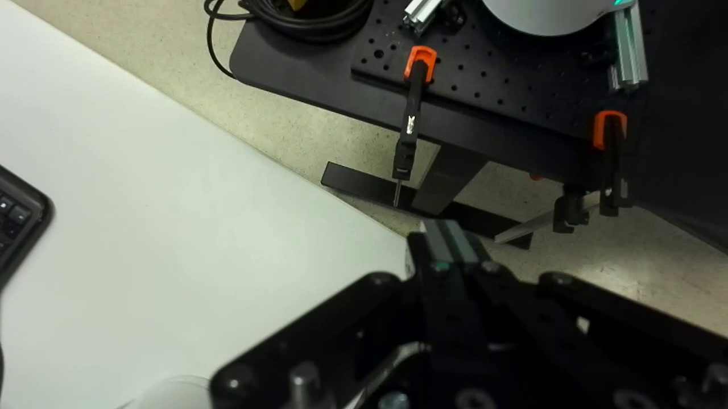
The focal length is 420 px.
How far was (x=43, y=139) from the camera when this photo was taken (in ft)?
1.818

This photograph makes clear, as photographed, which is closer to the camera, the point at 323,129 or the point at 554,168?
the point at 554,168

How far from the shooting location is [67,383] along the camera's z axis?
516 millimetres

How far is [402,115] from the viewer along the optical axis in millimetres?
457

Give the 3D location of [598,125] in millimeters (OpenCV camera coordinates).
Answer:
(239, -82, 427)

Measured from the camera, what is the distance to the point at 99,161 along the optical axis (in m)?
0.550

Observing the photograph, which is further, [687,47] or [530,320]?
[687,47]

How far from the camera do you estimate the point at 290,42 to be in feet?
1.545

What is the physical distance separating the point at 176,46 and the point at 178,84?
0.477 feet

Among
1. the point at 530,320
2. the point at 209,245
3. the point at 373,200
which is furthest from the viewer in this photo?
the point at 373,200

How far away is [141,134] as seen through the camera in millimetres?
554

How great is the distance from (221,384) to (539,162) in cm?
44.3

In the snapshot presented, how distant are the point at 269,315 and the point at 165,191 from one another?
211 millimetres

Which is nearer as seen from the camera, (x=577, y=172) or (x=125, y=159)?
(x=577, y=172)

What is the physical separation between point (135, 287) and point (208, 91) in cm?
101.6

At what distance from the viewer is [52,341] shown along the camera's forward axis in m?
0.522

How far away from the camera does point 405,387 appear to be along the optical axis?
0.086 m

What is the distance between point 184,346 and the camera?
0.524 m

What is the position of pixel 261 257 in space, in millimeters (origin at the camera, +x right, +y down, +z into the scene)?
(-132, 67, 535)

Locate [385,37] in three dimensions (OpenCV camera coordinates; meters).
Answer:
(0.023, -0.182, 0.450)

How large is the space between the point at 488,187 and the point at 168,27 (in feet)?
4.020

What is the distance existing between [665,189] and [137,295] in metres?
0.619

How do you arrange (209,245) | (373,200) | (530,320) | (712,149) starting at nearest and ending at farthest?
(530,320)
(712,149)
(209,245)
(373,200)
